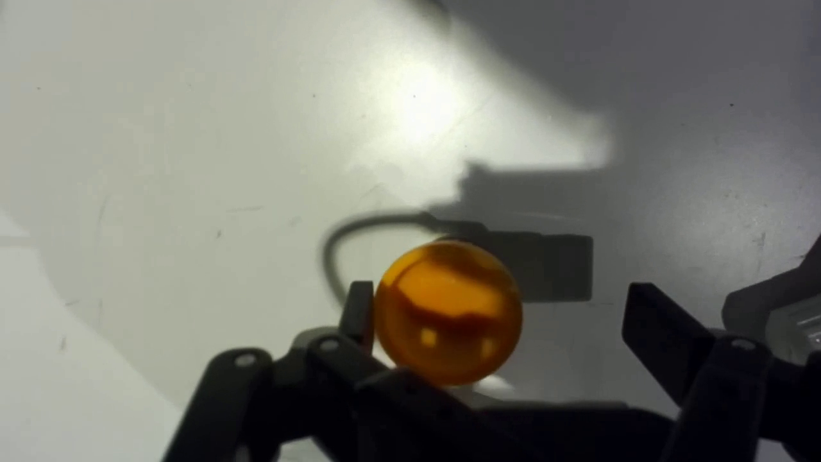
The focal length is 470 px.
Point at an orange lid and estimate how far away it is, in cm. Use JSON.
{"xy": [446, 300], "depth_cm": 16.8}
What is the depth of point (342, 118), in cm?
20.8
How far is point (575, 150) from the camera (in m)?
0.20
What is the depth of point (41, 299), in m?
0.25
